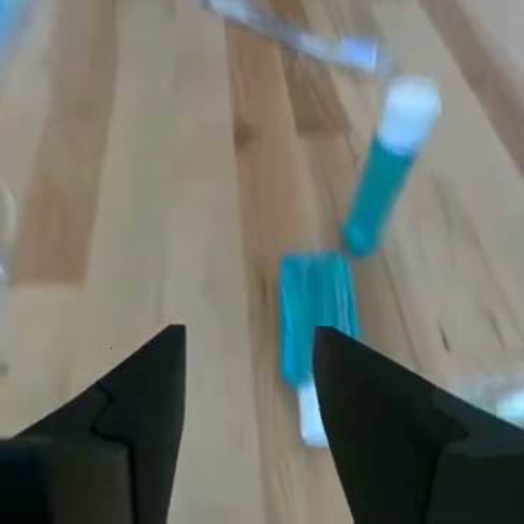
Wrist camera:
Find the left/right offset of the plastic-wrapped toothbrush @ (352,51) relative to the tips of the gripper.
My estimate is 0.106 meters to the right.
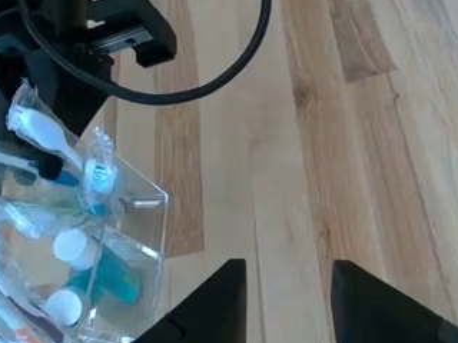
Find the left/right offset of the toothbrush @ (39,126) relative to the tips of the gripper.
My estimate is 0.113 meters to the left.
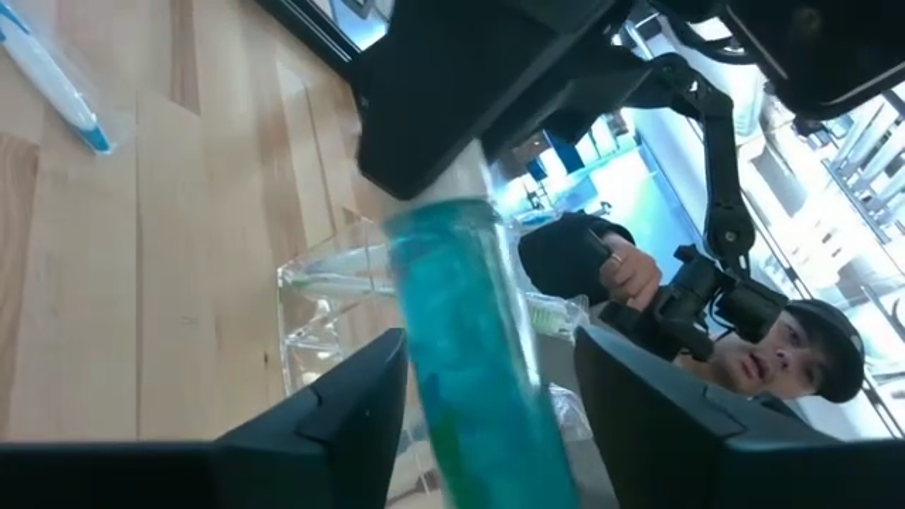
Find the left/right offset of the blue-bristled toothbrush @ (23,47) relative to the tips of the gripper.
My estimate is 0.223 meters to the left.
